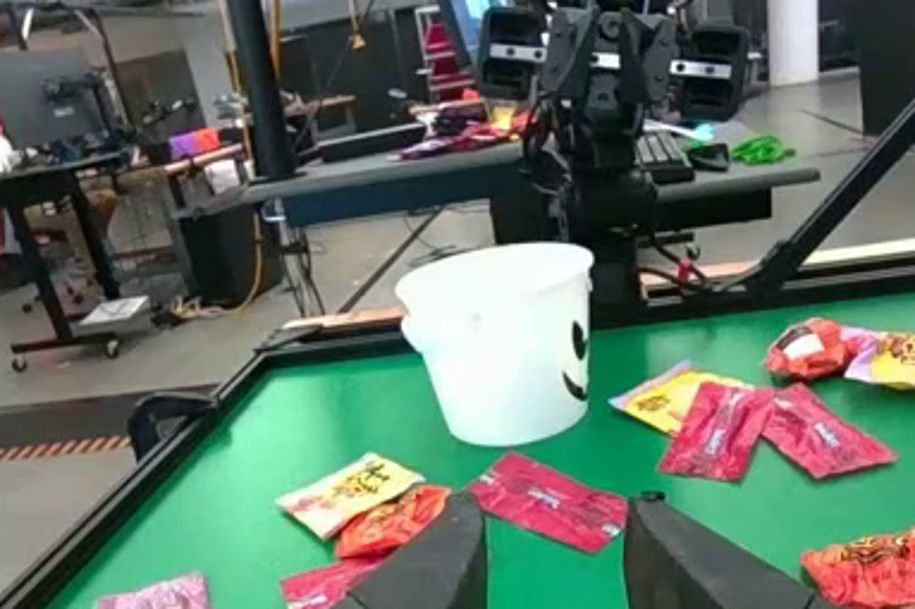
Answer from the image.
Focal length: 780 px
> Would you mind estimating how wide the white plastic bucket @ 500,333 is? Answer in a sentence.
Width-wise, the white plastic bucket @ 500,333 comes in at 12.3 cm.
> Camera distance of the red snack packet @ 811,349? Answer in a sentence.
Seen from the camera, the red snack packet @ 811,349 lies at a depth of 57.4 cm.
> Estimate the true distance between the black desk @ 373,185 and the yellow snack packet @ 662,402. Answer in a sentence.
The straight-line distance between the black desk @ 373,185 and the yellow snack packet @ 662,402 is 65.0 cm.
